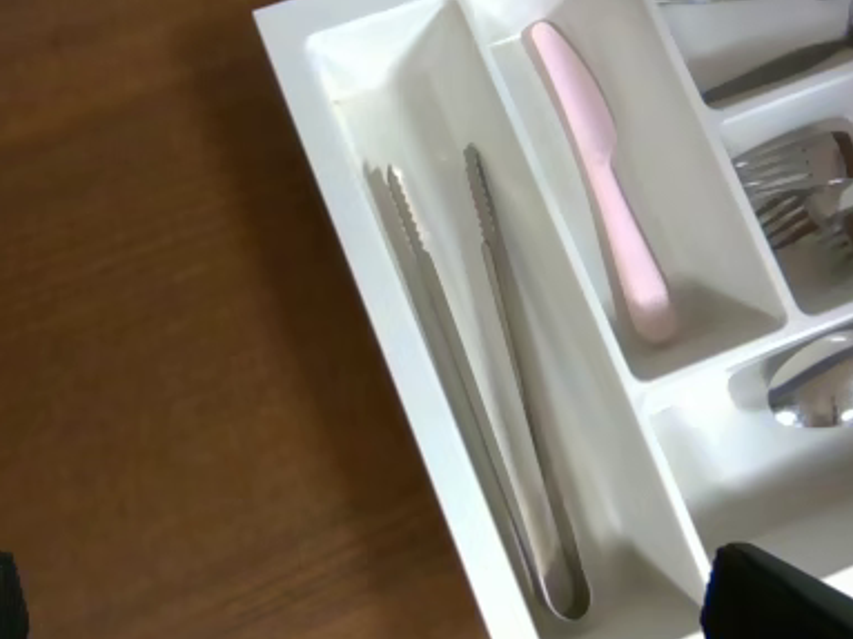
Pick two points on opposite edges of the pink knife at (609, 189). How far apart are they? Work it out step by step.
Real size: about 17.3 cm
Opposite edges: (547, 23), (667, 340)
Apparent size = sqrt((667 - 547)^2 + (340 - 23)^2) = 339 px
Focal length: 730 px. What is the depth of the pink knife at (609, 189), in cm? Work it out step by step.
Distance = focal length * real size / apparent size = 730 * 17.3 / 339 = 37.3 cm
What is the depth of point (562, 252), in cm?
32.0
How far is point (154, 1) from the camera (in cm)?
38.0
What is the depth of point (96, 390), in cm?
35.0
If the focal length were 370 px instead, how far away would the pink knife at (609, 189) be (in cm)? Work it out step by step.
Distance = focal length * real size / apparent size = 370 * 17.3 / 339 = 18.9 cm
